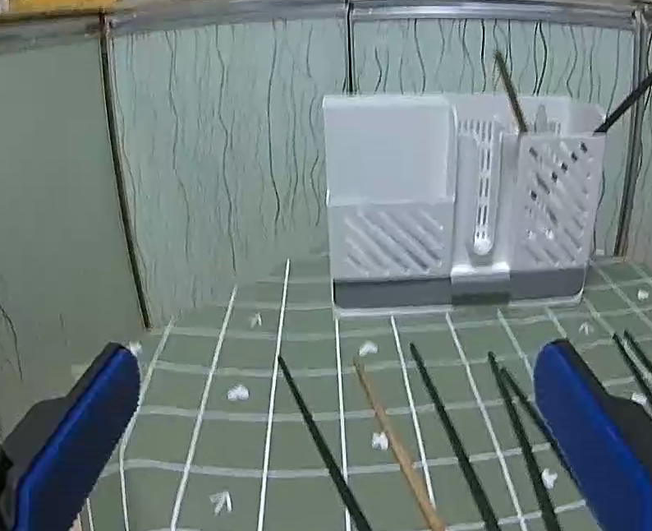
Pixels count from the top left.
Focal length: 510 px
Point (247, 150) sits 824 mm from the camera.
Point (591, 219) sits 402 mm from the camera.
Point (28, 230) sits 691 mm from the camera.
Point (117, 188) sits 917 mm from the camera.
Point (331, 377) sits 376 mm from the camera.
